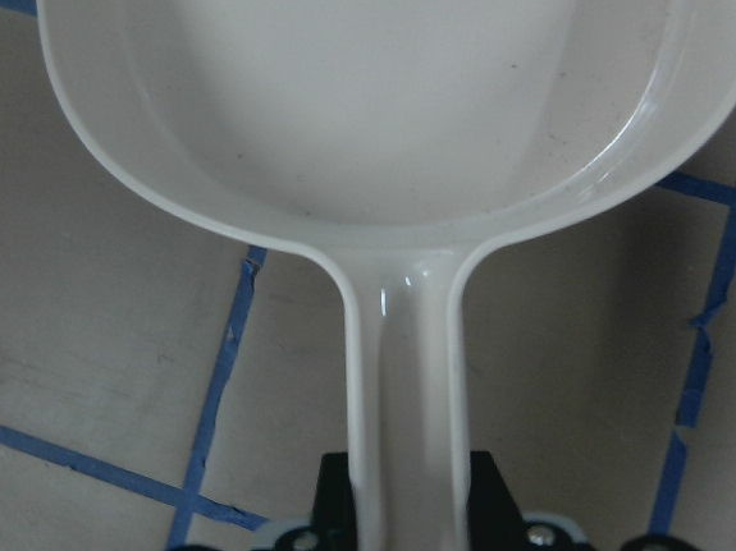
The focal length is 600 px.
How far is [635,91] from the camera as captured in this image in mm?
208

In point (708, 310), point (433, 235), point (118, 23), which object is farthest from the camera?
point (708, 310)

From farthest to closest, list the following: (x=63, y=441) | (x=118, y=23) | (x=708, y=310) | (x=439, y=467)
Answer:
(x=63, y=441) > (x=708, y=310) > (x=118, y=23) > (x=439, y=467)

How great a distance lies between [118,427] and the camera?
32.8 cm

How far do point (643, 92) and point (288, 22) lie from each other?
13.1 cm

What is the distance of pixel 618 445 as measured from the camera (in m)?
0.30

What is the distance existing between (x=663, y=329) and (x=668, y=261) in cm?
3.4

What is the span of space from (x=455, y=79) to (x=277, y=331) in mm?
165

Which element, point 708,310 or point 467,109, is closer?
point 467,109

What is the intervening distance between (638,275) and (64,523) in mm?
335

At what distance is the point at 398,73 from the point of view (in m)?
0.22

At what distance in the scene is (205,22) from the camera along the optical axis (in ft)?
0.74

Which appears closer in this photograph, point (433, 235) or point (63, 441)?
point (433, 235)

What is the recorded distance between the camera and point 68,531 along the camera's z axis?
327 millimetres

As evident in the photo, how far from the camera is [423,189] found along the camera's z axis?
0.22 meters

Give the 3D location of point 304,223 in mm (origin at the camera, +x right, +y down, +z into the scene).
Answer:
(-22, -18, 208)

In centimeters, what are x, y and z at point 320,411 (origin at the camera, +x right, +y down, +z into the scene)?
(-2.5, 7.2, 31.7)

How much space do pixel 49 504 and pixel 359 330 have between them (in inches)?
10.88

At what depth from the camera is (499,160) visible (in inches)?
8.54

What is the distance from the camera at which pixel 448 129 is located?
0.22 m

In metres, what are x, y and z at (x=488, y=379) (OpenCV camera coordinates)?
(0.061, 0.053, 0.305)

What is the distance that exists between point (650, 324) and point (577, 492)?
3.62 inches

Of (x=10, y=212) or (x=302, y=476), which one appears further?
(x=10, y=212)
